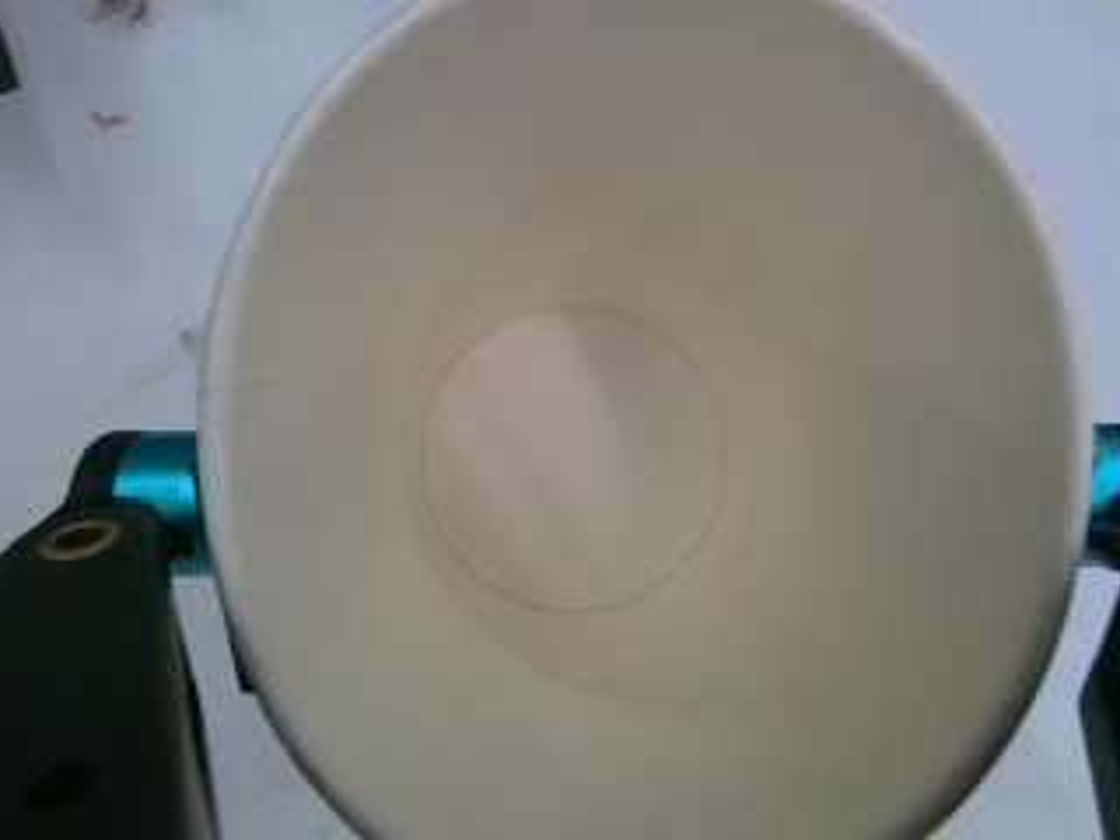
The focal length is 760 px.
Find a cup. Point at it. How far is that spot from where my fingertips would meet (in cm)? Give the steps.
Where the fingertips would meet: pixel (605, 463), depth ≈ 11.2 cm
Cup: pixel (645, 435), depth ≈ 11.4 cm
Forward = object depth - fingertip depth = 11.4 - 11.2 = 0.2 cm
Right of the fingertips ≈ 0.6 cm
Down from the fingertips ≈ -0.4 cm
Total distance = √(forward² + right² + down²) = √(0.2² + 0.6² + (-0.4)²) = 0.7 cm
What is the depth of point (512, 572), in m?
0.110
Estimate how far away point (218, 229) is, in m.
0.239
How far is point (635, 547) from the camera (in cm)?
11.2
